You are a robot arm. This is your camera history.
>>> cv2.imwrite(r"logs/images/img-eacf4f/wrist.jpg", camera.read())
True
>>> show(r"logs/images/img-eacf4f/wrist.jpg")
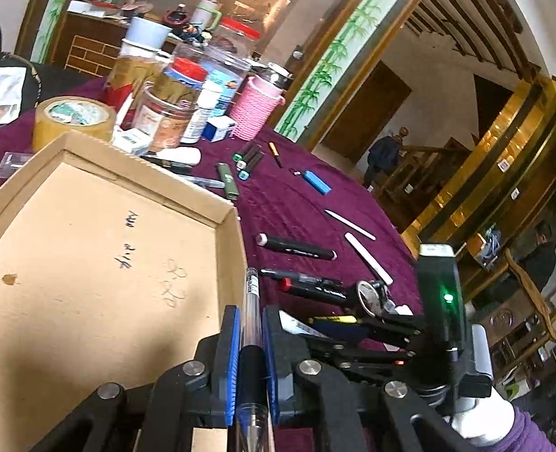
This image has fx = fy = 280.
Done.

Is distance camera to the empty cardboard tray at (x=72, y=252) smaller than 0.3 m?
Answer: Yep.
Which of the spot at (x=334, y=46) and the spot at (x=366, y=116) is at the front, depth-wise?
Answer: spot at (x=334, y=46)
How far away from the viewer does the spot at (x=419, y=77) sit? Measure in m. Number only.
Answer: 4.069
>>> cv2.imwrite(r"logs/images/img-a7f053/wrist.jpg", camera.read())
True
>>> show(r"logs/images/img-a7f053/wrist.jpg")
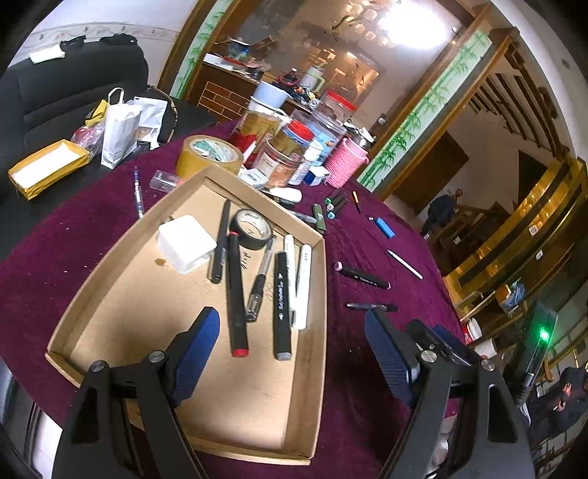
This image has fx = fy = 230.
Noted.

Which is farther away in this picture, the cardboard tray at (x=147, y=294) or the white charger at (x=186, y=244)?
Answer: white charger
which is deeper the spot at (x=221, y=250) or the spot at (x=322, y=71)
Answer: spot at (x=322, y=71)
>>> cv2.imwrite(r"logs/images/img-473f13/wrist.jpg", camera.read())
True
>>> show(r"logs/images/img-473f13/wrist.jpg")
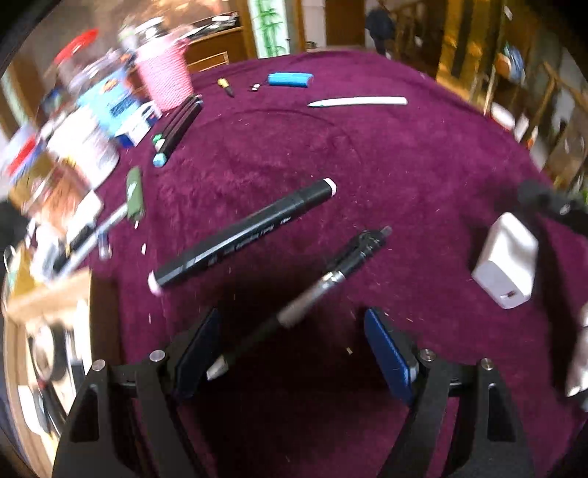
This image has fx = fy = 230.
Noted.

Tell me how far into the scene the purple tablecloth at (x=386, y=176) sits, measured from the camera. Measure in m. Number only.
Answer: 0.175
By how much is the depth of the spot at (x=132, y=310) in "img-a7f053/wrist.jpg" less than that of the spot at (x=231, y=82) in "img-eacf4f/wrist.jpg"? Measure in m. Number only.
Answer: 0.327
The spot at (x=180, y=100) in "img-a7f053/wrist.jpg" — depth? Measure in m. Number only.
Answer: 1.022
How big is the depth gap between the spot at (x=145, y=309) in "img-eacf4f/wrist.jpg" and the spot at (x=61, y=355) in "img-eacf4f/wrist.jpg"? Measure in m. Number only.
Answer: 0.065
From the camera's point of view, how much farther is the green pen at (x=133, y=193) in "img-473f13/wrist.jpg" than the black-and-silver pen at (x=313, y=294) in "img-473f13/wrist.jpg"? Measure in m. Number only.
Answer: 0.060
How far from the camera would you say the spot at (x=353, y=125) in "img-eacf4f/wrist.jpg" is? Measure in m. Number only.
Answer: 4.869
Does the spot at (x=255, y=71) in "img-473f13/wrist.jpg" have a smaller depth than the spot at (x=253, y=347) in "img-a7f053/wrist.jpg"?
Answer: Nope.
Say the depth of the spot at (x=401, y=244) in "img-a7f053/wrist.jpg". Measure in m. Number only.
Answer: 0.652
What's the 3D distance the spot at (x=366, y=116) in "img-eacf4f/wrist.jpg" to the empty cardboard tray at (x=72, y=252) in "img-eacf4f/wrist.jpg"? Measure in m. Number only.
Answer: 5.381
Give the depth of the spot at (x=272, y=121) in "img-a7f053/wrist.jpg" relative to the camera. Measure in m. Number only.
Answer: 0.390
